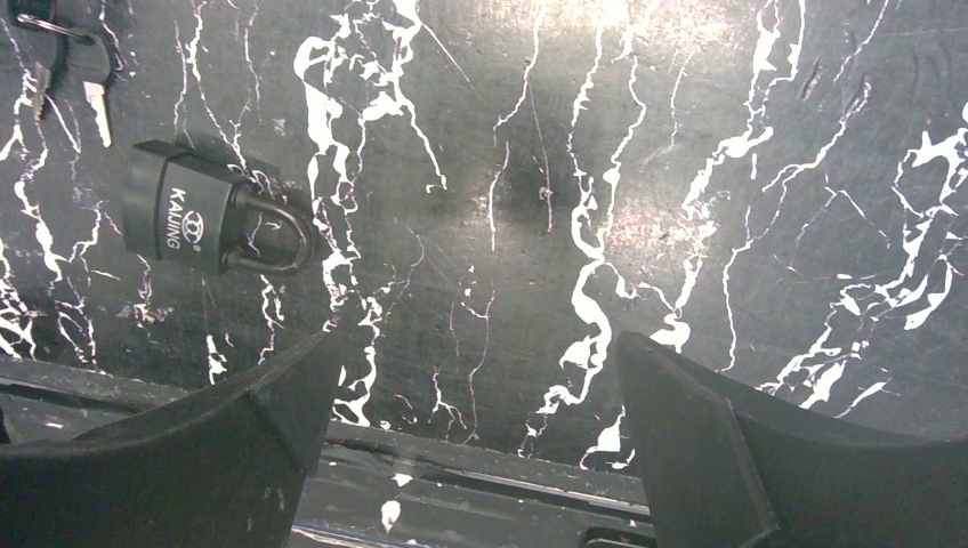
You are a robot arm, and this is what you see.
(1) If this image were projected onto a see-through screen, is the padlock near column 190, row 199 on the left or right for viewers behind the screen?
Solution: right
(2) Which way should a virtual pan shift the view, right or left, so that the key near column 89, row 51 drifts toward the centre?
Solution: left
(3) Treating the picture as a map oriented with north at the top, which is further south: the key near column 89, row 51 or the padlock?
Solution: the padlock
